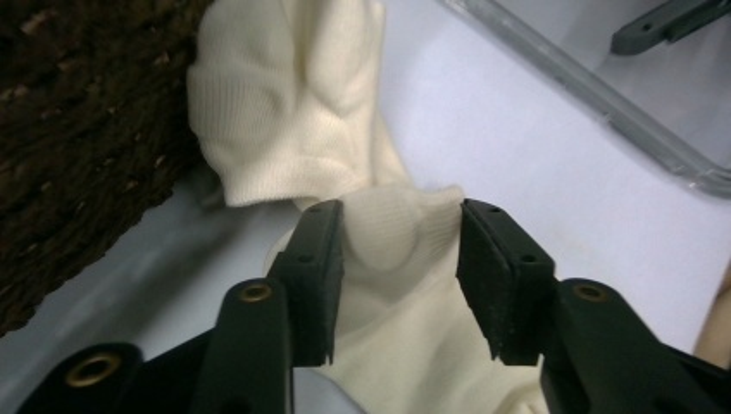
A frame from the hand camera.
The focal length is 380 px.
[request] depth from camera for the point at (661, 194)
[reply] 168 mm
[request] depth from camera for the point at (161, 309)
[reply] 122 mm
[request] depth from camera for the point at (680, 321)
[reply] 152 mm
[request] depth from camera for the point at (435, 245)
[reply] 104 mm
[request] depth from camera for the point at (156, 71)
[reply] 94 mm
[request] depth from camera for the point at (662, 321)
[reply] 151 mm
